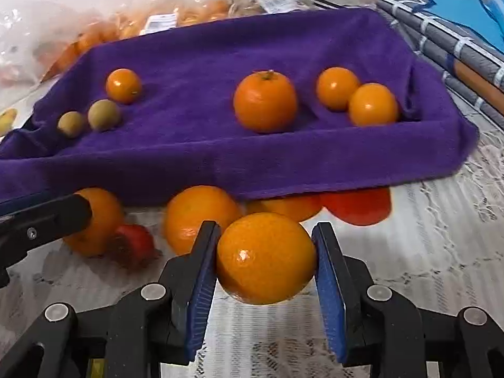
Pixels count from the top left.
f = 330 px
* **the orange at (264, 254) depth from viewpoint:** 0.09 metres
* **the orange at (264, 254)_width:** 0.03 metres
